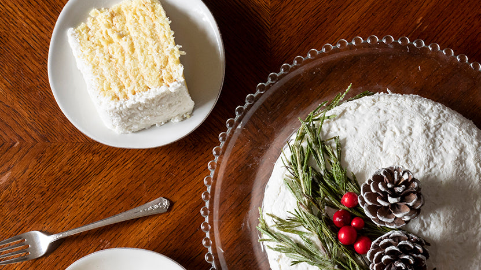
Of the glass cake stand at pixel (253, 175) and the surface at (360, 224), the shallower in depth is the surface at (360, 224).
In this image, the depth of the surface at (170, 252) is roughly 0.740 metres.
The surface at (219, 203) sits 0.707 metres from the camera.
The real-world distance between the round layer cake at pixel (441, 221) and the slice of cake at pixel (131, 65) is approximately 0.307 metres.
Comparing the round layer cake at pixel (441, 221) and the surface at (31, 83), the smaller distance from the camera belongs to the round layer cake at pixel (441, 221).
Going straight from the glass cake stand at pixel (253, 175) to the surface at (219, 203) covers 0.040 metres.
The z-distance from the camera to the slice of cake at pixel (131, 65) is 0.704 metres.
